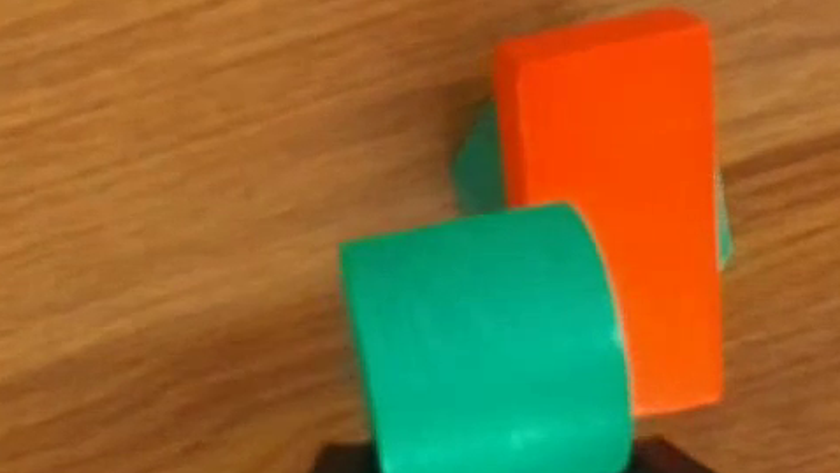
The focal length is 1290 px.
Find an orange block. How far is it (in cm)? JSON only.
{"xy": [610, 81], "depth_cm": 17.8}
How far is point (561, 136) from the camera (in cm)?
18.1
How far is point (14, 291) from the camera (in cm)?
25.3
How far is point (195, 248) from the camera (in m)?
0.250
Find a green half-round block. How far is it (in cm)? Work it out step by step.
Position in the image: (485, 327)
Opposite edges: (364, 383), (619, 332)
Apparent size = √((619 - 364)² + (383 - 332)²) = 260 px
True size ≈ 3.0 cm
Depth = focal length · true size / apparent size = 1290 · 3.0 / 260 = 14.9 cm
